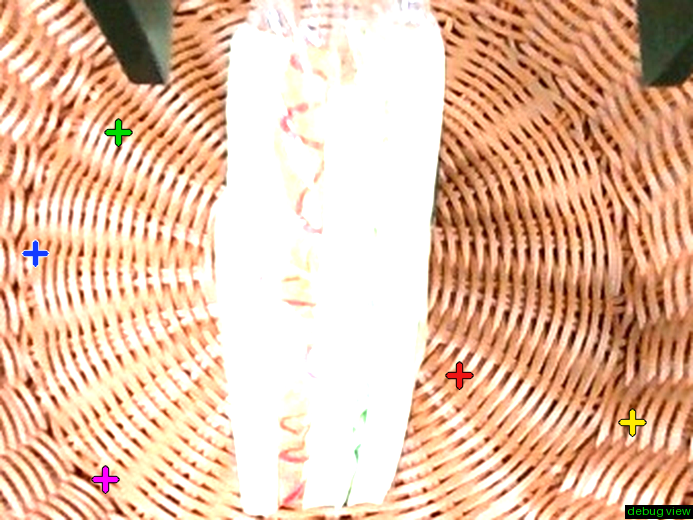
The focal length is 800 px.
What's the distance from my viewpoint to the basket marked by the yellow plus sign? about 0.264 m
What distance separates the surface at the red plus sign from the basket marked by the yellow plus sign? about 0.060 m
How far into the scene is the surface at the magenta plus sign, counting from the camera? about 0.266 m
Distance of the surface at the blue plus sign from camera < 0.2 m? nope
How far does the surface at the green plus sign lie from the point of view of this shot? about 0.292 m
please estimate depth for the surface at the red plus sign about 0.279 m
